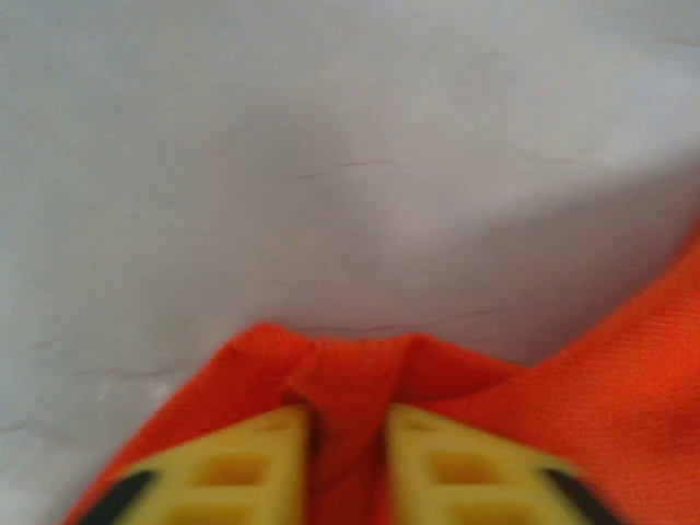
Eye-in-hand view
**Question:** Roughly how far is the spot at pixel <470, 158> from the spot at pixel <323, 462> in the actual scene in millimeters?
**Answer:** Between the spot at pixel <470, 158> and the spot at pixel <323, 462>, the distance is 66 mm.

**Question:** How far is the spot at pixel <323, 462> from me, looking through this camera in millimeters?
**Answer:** In camera coordinates, the spot at pixel <323, 462> has a depth of 82 mm.

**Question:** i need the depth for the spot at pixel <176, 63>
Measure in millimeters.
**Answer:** The spot at pixel <176, 63> has a depth from the camera of 74 mm.

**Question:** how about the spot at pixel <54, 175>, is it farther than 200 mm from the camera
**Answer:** no

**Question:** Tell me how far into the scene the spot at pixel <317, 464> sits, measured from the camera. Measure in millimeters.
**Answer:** In this image, the depth of the spot at pixel <317, 464> is roughly 82 mm.

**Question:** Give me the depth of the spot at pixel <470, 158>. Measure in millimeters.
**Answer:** The distance between the lens and the spot at pixel <470, 158> is 85 mm.

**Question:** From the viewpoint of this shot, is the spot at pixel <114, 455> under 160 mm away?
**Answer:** yes

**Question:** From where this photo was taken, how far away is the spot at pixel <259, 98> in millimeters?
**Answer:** Seen from the camera, the spot at pixel <259, 98> lies at a depth of 77 mm.

